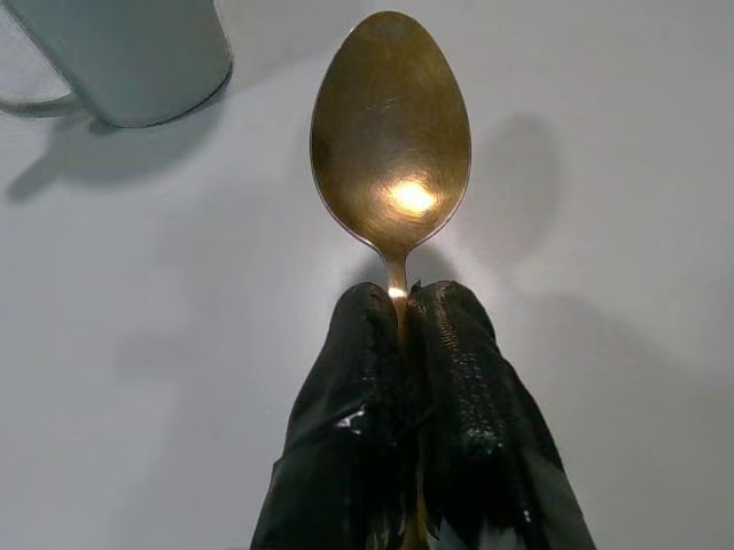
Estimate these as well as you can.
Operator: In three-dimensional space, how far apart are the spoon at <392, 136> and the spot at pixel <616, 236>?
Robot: 87mm.
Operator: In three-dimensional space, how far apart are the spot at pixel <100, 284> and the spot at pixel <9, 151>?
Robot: 94mm.
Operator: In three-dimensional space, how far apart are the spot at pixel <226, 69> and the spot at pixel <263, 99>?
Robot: 31mm.
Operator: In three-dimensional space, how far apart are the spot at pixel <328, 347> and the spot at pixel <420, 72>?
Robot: 77mm.
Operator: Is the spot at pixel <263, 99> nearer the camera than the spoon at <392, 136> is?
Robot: No.
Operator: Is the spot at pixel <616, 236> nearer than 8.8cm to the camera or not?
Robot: No.
